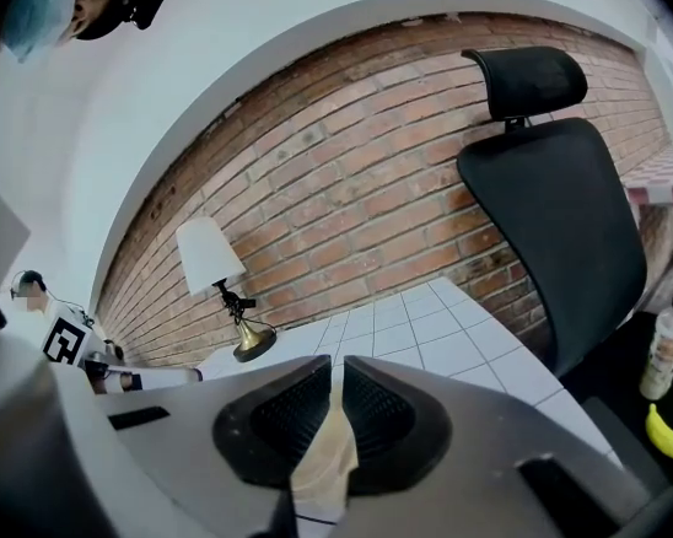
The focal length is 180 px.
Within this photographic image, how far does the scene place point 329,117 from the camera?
0.395 meters

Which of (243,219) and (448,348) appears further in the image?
(243,219)

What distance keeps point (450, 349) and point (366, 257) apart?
0.297m

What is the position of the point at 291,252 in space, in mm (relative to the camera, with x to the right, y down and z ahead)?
(-122, -45, 496)

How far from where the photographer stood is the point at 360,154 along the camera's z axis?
40.6 centimetres

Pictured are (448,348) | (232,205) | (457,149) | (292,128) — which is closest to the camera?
(448,348)

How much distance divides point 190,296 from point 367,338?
2.341 feet

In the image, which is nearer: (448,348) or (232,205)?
(448,348)

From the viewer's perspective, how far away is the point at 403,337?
0.275 metres

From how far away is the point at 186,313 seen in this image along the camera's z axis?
66.3 cm

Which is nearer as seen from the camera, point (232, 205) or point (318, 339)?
point (318, 339)

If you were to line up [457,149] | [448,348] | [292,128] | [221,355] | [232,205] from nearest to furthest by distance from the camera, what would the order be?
[448,348]
[457,149]
[292,128]
[232,205]
[221,355]

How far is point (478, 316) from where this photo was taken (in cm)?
22.6

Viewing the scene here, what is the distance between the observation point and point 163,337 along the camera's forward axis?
0.770m

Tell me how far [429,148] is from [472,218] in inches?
7.76

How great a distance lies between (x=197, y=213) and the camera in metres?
0.536

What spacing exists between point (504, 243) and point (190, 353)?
1.289m

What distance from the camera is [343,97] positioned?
37.5 cm

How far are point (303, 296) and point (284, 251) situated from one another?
0.140 m

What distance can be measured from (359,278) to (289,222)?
0.776 ft

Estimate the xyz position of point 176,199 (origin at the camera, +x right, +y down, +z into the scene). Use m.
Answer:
(-0.604, -0.262, 0.544)

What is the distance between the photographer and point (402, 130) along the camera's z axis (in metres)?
0.373

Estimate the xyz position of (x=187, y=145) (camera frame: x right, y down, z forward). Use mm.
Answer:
(-504, -419, 455)
